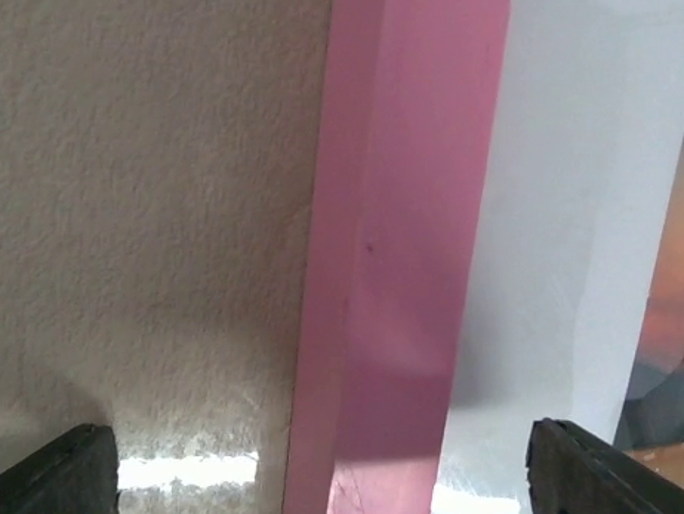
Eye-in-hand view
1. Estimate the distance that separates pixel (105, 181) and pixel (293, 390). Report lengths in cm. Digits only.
4.9
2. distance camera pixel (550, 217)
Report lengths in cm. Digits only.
11.9
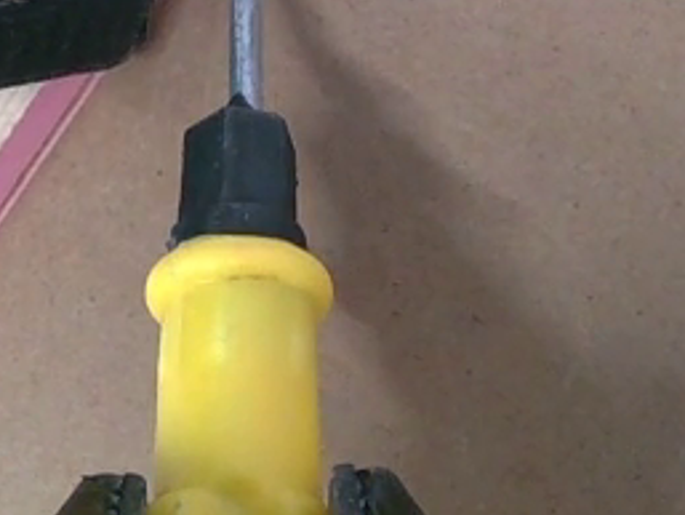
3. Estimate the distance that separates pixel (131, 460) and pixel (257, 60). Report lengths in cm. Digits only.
5.3
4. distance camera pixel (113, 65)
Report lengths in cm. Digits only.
14.4
